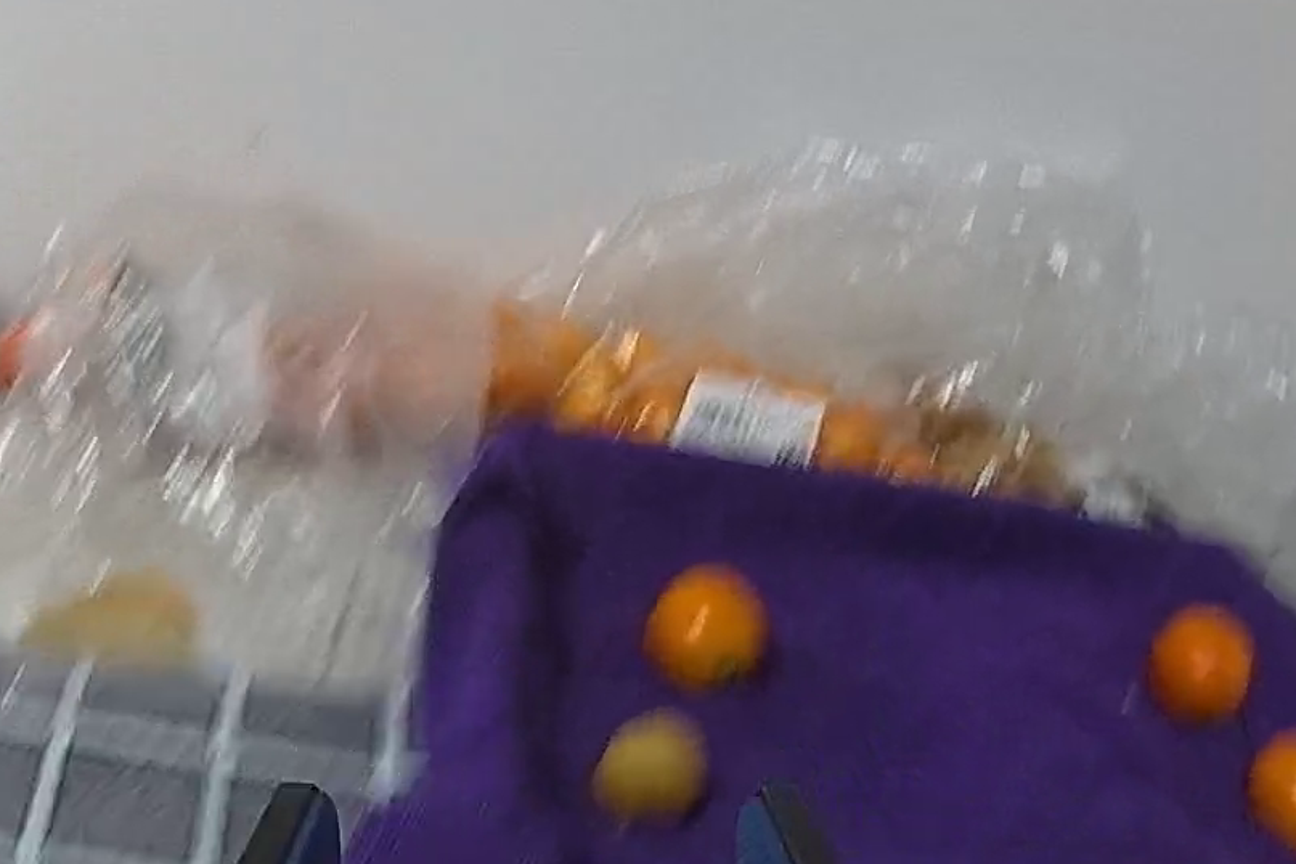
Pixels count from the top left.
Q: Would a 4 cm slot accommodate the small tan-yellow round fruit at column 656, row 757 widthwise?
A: Yes.
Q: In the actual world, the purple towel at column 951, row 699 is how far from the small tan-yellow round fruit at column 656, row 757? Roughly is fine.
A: Approx. 12 cm.
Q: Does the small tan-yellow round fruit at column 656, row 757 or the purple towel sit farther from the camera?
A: The purple towel.
